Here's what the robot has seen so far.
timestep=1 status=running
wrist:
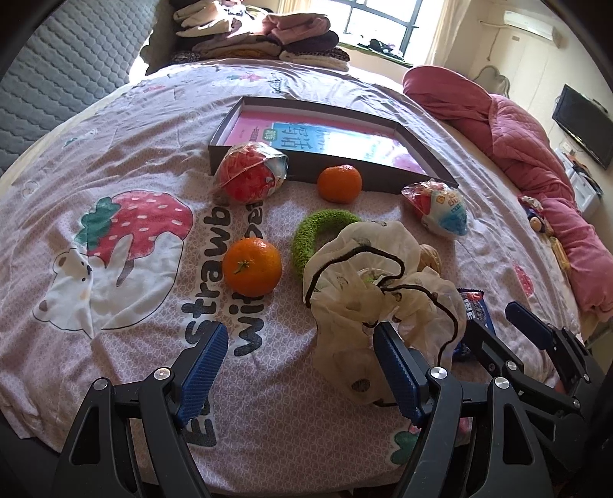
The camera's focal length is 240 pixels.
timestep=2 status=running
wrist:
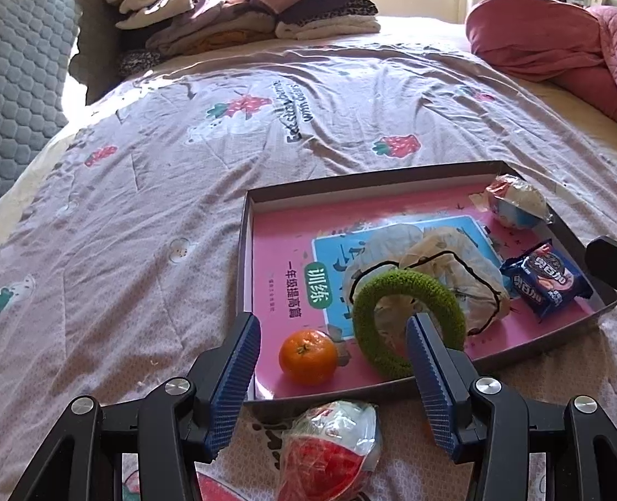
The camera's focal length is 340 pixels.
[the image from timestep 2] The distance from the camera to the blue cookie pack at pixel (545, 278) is 9 inches.
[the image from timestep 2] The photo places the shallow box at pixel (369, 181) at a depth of 14 inches.
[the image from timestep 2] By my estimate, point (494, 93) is 22 inches from the camera.
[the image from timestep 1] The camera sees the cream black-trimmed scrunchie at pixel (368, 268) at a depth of 4 inches.
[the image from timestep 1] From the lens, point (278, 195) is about 8 inches away.
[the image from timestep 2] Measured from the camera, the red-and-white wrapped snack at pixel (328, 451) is 6 inches away.
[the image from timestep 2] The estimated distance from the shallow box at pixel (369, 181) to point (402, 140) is 6 inches.
